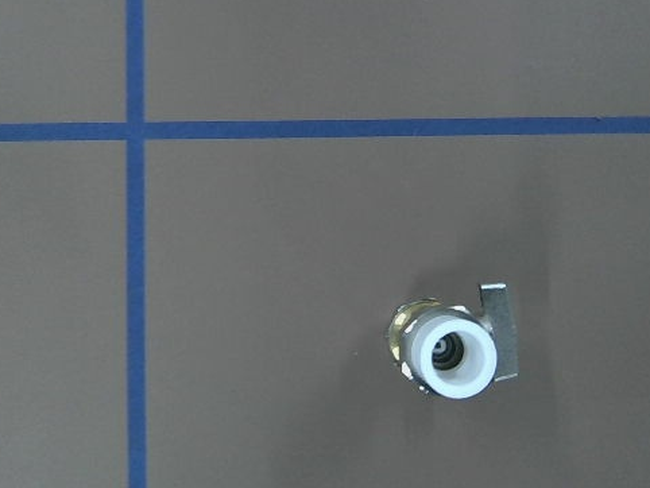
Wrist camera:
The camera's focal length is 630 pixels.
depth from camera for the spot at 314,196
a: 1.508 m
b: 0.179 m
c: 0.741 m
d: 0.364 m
d
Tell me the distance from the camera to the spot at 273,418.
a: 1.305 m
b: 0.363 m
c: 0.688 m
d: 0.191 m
b
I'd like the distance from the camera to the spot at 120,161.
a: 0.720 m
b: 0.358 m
b
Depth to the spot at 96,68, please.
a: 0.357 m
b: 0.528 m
a
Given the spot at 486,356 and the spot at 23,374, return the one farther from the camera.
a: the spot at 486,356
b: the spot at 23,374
b
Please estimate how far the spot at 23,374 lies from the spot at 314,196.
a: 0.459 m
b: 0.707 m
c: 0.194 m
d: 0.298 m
c
